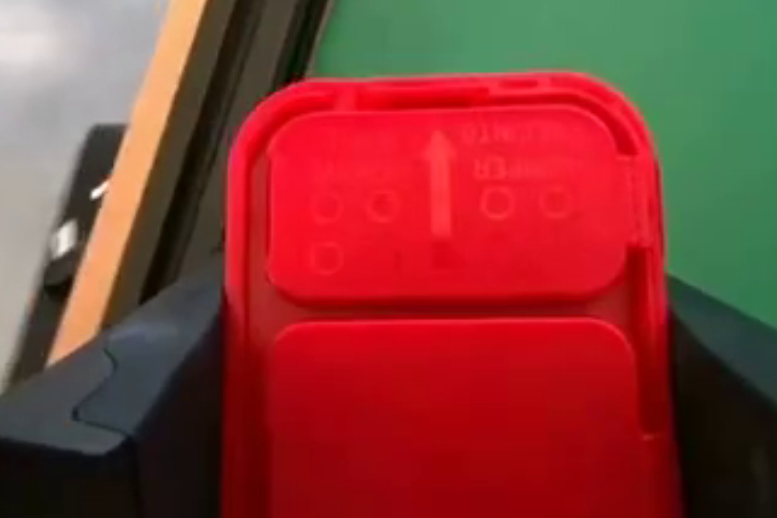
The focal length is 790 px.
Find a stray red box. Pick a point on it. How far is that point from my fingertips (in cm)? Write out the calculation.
Where the fingertips would meet: pixel (433, 286), depth ~ 11.0 cm
Stray red box: pixel (446, 378), depth ~ 7.4 cm
Forward = object depth - fingertip depth = 7.4 - 11.0 = -3.6 cm
Right of the fingertips ~ -0.2 cm
Down from the fingertips ~ 0.3 cm
Distance = sqrt(forward**2 + right**2 + down**2) = sqrt((-3.6)**2 + (-0.2)**2 + 0.3**2) = 3.6 cm
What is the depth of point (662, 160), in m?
0.166
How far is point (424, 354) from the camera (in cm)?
7.5
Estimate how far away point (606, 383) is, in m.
0.074
